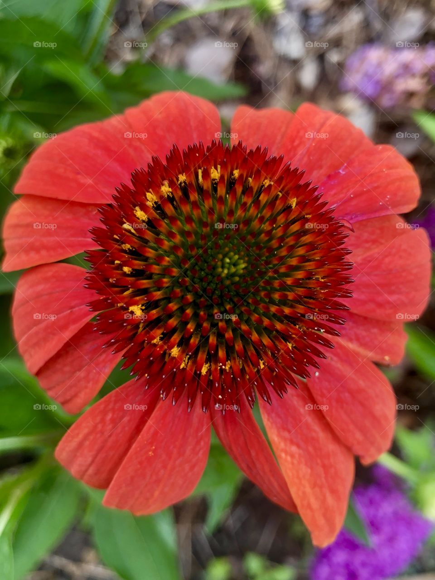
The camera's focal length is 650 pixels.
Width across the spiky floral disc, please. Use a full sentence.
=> The width of the spiky floral disc is 0.039 m.
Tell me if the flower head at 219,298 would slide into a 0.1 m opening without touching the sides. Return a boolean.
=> true
